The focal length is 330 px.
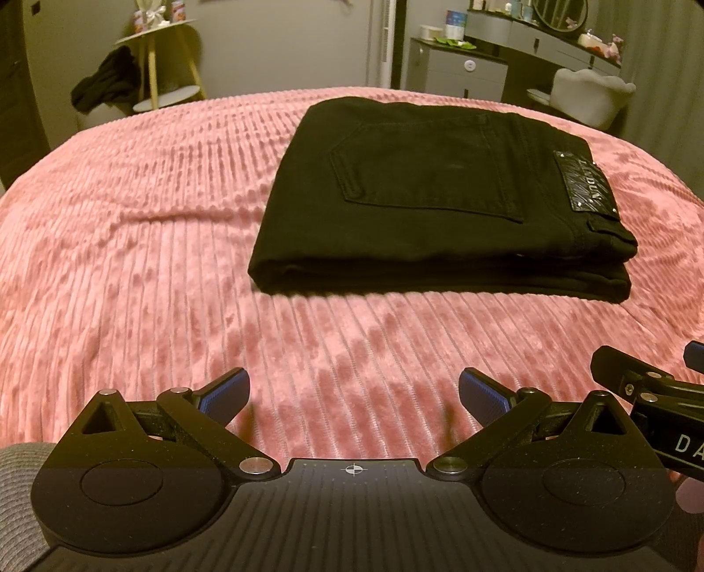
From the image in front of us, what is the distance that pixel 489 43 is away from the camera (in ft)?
3.938

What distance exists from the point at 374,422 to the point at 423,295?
100 mm

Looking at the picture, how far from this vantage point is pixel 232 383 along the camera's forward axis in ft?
0.399

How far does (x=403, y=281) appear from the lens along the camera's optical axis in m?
0.238

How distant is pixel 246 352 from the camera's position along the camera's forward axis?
203mm

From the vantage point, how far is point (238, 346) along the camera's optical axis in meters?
0.205

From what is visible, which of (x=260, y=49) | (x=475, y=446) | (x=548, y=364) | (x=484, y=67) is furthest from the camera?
(x=260, y=49)

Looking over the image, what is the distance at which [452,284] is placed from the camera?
238 millimetres

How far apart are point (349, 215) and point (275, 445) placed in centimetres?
16.7

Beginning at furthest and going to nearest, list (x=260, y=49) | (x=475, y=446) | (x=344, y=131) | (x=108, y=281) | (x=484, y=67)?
(x=260, y=49), (x=484, y=67), (x=344, y=131), (x=108, y=281), (x=475, y=446)

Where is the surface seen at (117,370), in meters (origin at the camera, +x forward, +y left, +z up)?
(0.179, 0.163, -0.055)

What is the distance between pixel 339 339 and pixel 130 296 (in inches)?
6.85

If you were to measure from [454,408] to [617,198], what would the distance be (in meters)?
0.422

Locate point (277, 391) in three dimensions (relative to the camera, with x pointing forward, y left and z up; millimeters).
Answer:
(185, 45, -60)

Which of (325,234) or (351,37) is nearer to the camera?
(325,234)

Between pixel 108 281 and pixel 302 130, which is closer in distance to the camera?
pixel 108 281

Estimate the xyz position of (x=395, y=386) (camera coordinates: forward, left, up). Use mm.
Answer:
(189, -24, -57)

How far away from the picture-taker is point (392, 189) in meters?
0.257

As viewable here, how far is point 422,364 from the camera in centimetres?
19.9

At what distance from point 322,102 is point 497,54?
4.814 feet

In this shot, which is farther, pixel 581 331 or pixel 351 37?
pixel 351 37

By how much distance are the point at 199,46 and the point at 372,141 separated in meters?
1.906

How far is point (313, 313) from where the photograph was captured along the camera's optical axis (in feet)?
0.743
